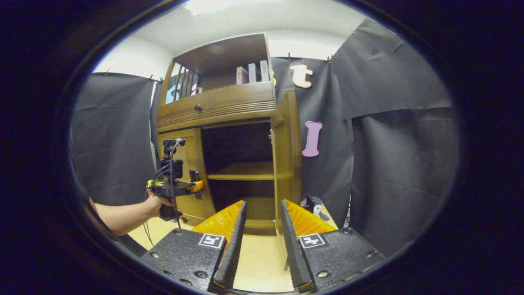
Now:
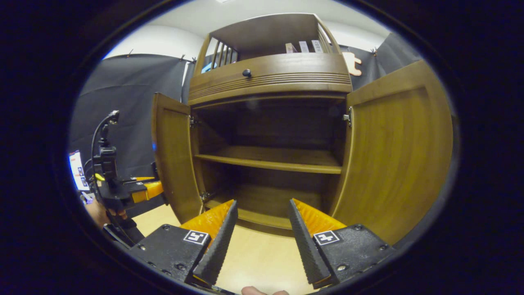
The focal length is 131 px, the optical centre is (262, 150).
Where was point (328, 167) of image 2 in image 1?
[265, 174]
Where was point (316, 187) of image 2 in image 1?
[272, 191]
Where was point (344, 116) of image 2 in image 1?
[269, 136]
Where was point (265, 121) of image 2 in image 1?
[220, 140]
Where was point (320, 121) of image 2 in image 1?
[266, 136]
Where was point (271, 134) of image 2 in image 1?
[226, 150]
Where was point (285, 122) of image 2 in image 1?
[236, 140]
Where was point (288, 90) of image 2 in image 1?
[227, 120]
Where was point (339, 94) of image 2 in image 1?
[266, 119]
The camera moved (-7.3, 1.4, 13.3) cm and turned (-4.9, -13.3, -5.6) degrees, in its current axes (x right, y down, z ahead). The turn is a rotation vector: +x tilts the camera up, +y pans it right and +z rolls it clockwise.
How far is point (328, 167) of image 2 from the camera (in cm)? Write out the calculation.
Same point in image 1: (265, 174)
Lens distortion: too large to triangulate
Estimated depth ≈ 32.7 cm
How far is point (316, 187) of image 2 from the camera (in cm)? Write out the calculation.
Same point in image 1: (272, 191)
Lens distortion: too large to triangulate
Estimated depth ≈ 64.5 cm
